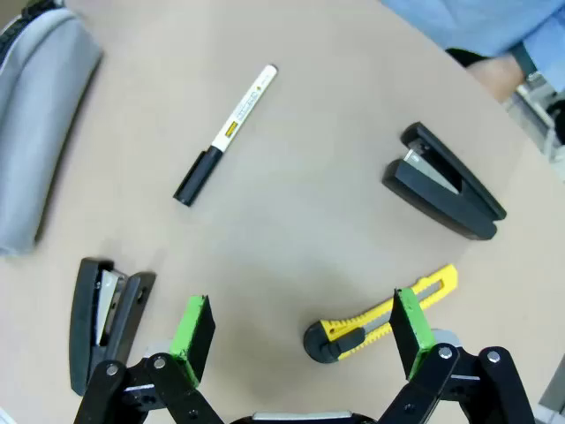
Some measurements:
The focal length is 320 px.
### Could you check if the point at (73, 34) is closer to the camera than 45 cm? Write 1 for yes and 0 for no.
1

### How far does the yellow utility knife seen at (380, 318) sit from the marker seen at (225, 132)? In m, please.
0.197 m

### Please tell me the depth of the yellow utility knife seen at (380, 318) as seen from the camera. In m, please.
0.252 m

